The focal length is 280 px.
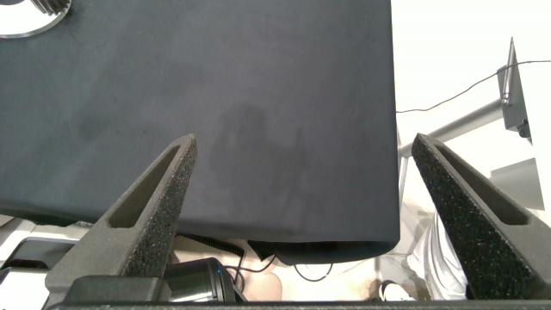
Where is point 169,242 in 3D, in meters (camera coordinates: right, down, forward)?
(-0.037, 0.030, 0.095)

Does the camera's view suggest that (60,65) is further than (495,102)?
No

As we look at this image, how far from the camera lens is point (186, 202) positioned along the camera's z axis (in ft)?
1.167

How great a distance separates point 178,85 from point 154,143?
0.089 m

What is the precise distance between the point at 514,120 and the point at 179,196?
0.795 m

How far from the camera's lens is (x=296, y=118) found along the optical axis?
0.417 meters

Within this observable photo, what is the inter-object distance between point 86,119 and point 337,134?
0.341 m

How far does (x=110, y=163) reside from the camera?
1.138 ft

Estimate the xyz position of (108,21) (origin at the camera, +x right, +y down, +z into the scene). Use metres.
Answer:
(-0.243, -0.190, 0.395)

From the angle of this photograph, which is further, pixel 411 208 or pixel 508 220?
pixel 411 208

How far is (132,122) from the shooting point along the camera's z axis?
36.5 cm

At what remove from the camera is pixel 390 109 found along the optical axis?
0.455 metres

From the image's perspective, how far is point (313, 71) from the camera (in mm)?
445

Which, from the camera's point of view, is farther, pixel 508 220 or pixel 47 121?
pixel 47 121

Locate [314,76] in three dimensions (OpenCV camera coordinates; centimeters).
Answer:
(5.6, -12.6, 44.3)

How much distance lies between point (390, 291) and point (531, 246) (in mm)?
1162

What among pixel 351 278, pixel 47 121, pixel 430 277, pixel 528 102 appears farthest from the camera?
pixel 351 278

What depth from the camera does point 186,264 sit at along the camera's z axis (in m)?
0.217

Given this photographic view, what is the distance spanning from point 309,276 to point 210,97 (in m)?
0.939

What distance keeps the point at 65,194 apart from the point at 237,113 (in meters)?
0.231

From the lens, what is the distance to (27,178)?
1.061 ft

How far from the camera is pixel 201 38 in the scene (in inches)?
16.46

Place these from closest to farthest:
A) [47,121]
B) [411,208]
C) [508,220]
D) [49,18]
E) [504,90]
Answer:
[508,220] < [47,121] < [49,18] < [504,90] < [411,208]
